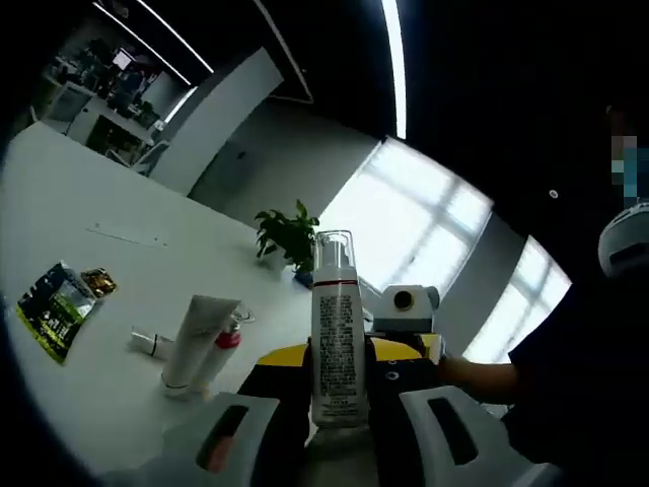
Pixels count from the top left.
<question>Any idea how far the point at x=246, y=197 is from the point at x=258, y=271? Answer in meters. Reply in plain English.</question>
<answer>Just about 2.40 meters.</answer>
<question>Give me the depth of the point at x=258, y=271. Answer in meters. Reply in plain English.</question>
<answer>It's about 0.89 meters away.</answer>
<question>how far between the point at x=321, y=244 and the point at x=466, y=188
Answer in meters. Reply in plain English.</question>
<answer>They're about 2.92 meters apart.</answer>
